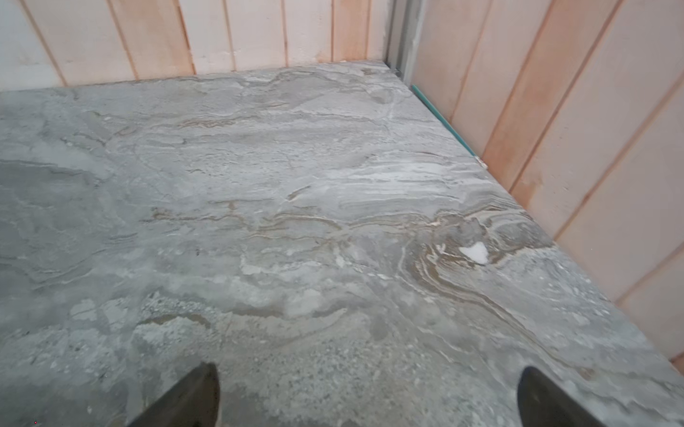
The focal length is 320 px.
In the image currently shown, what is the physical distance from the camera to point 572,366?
0.608 feet

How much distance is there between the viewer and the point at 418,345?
0.631ft

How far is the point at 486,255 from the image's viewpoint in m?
0.239

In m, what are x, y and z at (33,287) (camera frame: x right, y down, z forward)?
(-0.183, 0.041, 0.209)

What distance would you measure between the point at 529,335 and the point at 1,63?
21.00 inches

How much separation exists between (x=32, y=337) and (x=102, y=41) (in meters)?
0.307

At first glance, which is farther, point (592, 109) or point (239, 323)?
point (592, 109)

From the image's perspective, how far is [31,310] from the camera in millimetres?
199

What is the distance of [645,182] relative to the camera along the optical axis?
224mm

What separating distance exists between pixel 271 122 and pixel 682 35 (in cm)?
33.3

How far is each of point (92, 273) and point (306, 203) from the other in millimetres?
143

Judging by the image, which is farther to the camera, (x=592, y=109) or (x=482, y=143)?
(x=482, y=143)

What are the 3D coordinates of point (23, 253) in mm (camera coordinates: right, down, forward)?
(-203, 24, 224)

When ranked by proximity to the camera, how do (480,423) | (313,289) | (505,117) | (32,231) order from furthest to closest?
(505,117), (32,231), (313,289), (480,423)

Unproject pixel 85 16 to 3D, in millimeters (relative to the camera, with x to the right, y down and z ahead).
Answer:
(-262, -190, 345)

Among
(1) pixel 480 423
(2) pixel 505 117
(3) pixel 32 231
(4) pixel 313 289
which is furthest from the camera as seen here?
(2) pixel 505 117

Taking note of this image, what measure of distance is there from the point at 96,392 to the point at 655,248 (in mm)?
369

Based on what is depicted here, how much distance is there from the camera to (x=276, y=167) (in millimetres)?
293

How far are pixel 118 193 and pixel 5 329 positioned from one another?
10.3 centimetres

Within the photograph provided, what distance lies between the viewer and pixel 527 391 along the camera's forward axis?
0.298 ft

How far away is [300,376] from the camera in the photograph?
179 millimetres

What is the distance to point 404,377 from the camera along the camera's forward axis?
0.592 ft

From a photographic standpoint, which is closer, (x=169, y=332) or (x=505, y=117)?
(x=169, y=332)
